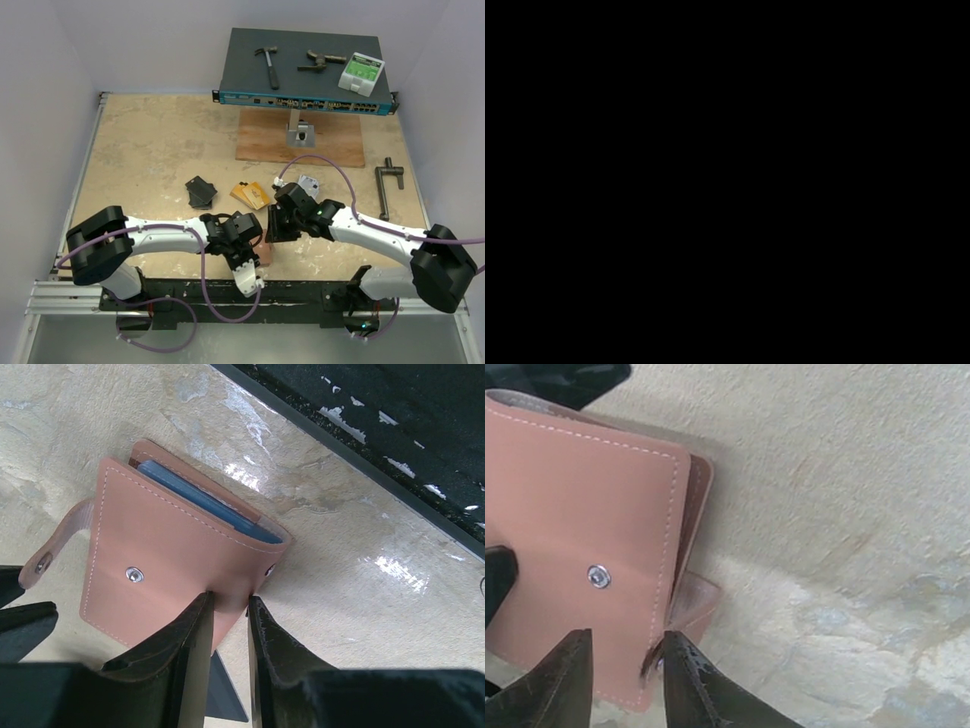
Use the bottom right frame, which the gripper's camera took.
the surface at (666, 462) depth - 6.1 inches.
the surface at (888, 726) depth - 7.6 inches.
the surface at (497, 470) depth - 6.8 inches.
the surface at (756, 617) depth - 7.5 inches.
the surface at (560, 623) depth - 7.6 inches.
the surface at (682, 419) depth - 6.6 inches.
